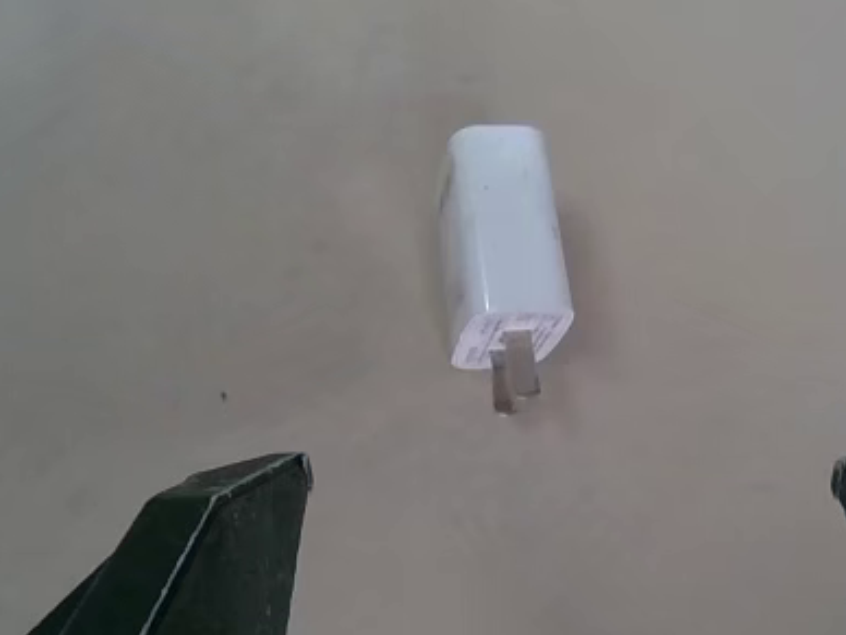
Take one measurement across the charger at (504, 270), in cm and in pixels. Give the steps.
True size ~ 6.5 cm
Edges: (489, 126), (518, 397)
Size in the image = sqrt((518 - 489)**2 + (397 - 126)**2) = 273 px
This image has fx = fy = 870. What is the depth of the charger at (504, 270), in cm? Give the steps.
Distance from the camera = focal length * true size / size in the image = 870 * 6.5 / 273 = 20.7 cm
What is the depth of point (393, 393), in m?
0.216
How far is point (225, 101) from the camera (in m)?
0.225
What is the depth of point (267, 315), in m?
0.214
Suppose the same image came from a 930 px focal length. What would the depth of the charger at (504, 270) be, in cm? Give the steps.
Distance from the camera = focal length * true size / size in the image = 930 * 6.5 / 273 = 22.1 cm
